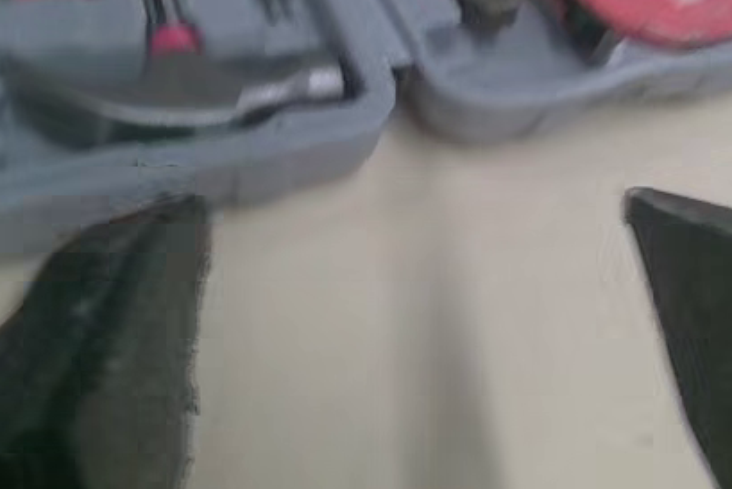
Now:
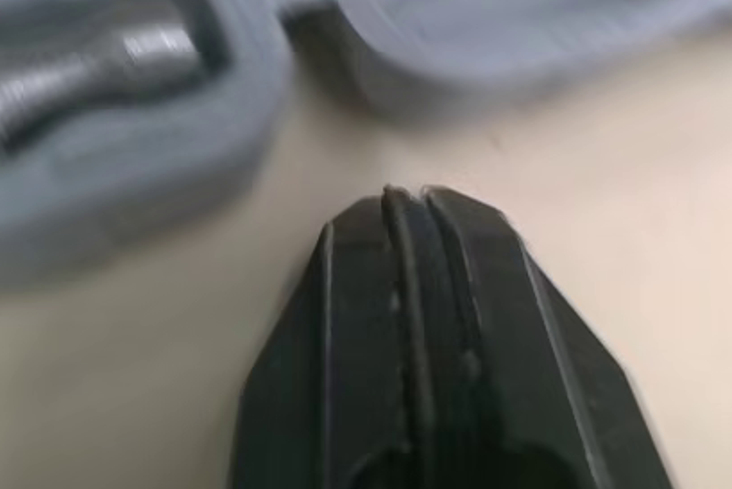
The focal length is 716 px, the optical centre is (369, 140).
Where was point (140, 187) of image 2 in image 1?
[318, 148]
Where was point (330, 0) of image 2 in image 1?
[413, 65]
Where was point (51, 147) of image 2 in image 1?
[269, 126]
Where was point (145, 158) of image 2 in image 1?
[320, 134]
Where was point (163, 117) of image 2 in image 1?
[328, 115]
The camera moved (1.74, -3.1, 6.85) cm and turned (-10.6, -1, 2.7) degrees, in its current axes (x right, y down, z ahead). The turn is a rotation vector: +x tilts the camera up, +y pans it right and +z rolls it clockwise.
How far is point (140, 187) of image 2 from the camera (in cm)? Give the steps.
Match in image 1: (318, 148)
Lens distortion: small
Without the rotation = (318, 148) rotated by (10.6, 1, -2.7) degrees = (327, 17)
Disparity in x = 327 - 140 = 187 px
Pixels from centre = 327 - 369 = -42 px
Depth = (focal length * move right - pixels from centre * move ahead) / disparity = (716 * 1.74 - (-42) * 6.85) / 187 = (1245.84 - (-287.7)) / 187 = 1533.54 / 187 = 8.2 cm
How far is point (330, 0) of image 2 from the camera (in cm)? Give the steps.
Match in image 1: (413, 65)
Lens distortion: small
Without the rotation = (413, 65) rotated by (10.6, 1, -2.7) degrees = (421, -76)
Disparity in x = 421 - 330 = 91 px
Pixels from centre = 421 - 369 = 52 px
Depth = (focal length * move right - pixels from centre * move ahead) / disparity = (716 * 1.74 - 52 * 6.85) / 91 = (1245.84 - 356.2) / 91 = 889.64 / 91 = 9.8 cm
